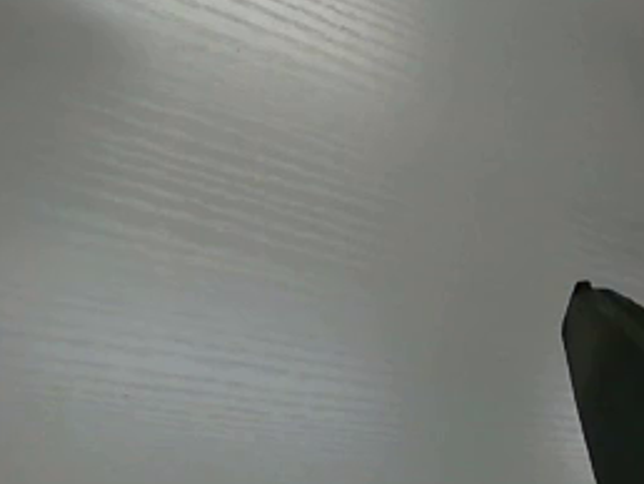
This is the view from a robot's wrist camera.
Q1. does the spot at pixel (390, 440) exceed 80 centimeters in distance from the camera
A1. No

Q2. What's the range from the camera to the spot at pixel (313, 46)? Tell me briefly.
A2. The range from the camera to the spot at pixel (313, 46) is 27.1 centimeters.

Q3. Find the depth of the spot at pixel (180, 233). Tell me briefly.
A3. Looking through the camera, the spot at pixel (180, 233) is about 27.6 centimeters away.

